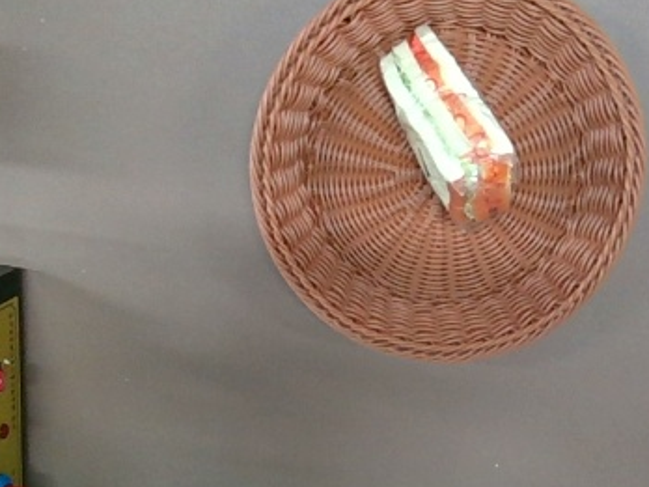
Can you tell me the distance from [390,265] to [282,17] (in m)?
0.21

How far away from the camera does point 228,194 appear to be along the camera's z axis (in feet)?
2.04

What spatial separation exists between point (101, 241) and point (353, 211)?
0.22m

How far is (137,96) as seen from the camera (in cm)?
61.5

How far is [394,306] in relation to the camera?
59.7 centimetres

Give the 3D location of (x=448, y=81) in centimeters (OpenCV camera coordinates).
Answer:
(8.7, -11.2, 51.1)

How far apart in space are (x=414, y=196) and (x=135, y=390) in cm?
31.3

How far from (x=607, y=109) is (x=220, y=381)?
0.40m

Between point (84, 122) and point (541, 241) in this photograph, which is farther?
point (84, 122)

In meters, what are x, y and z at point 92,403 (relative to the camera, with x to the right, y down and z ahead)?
(-0.216, 0.150, 0.677)

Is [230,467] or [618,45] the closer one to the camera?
[618,45]

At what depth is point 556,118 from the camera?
56.4 cm

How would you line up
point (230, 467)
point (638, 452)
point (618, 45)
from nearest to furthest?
point (618, 45), point (638, 452), point (230, 467)

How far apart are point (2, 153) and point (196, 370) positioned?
0.24 metres

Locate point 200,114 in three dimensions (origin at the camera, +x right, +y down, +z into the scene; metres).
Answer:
(-0.100, -0.103, 0.611)

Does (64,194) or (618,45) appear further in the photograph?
(64,194)

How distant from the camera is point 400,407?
25.24 inches

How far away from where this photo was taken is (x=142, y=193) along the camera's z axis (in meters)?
0.63

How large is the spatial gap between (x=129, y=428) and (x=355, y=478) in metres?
0.22

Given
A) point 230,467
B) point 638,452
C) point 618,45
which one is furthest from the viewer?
point 230,467

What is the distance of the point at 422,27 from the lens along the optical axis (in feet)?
1.82

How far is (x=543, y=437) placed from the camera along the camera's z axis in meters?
0.63

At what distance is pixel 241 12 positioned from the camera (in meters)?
0.59
